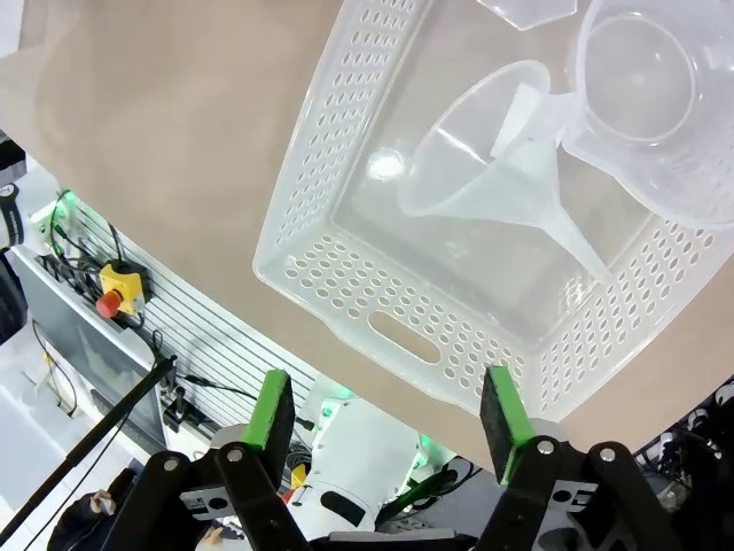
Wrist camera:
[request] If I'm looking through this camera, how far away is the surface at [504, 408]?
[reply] 11.4 cm
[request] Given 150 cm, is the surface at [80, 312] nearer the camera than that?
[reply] yes
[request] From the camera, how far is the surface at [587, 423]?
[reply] 31.2 cm
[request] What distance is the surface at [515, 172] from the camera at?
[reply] 24.4 cm
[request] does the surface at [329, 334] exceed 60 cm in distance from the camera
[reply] no
